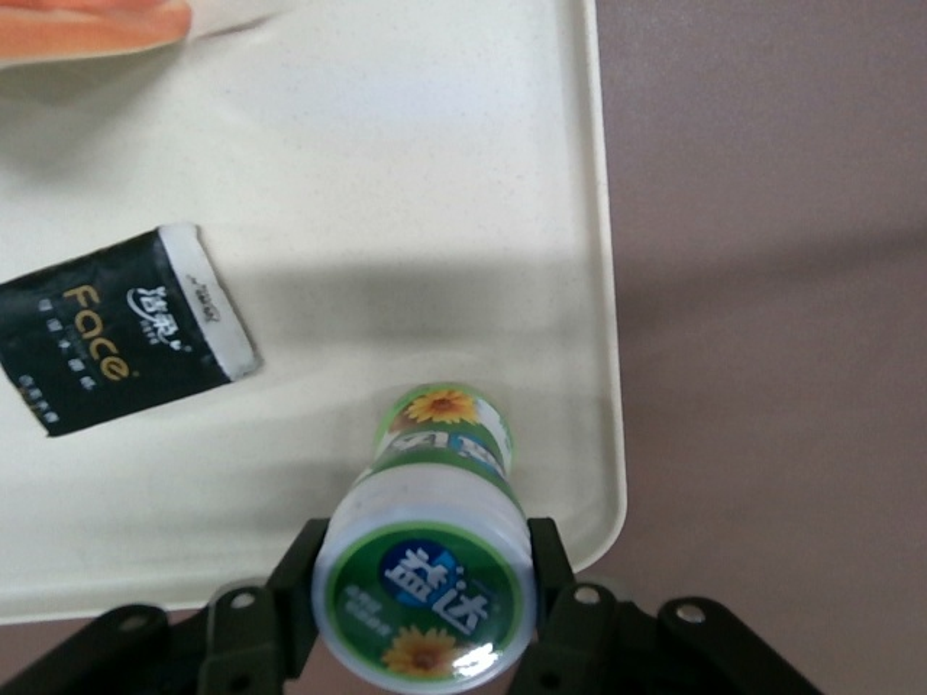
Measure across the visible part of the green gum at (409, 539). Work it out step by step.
True span ≈ 4.7 cm
Edge pixels: (325, 539), (529, 539)
Apparent span = 529 - 325 = 204 px
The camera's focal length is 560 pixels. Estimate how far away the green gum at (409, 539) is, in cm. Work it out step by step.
Distance = focal length · true span / apparent span = 560 · 4.7 / 204 = 12.9 cm
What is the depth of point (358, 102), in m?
0.179
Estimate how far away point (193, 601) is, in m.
0.240
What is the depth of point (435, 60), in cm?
17.4
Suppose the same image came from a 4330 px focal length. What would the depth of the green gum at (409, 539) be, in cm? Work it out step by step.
Distance = focal length · true span / apparent span = 4330 · 4.7 / 204 = 99.8 cm
